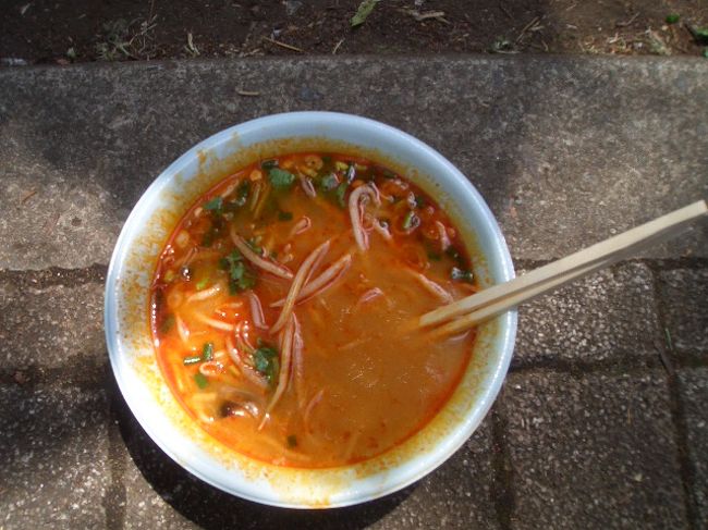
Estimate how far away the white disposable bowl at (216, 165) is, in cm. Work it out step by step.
Endpoints: (102, 315), (516, 315)
True size ≈ 20.0 cm
Size in the image = 516 − 102 = 414 px
Focal length ≈ 740 px
Depth = focal length × true size / size in the image = 740 × 20.0 / 414 = 35.7 cm
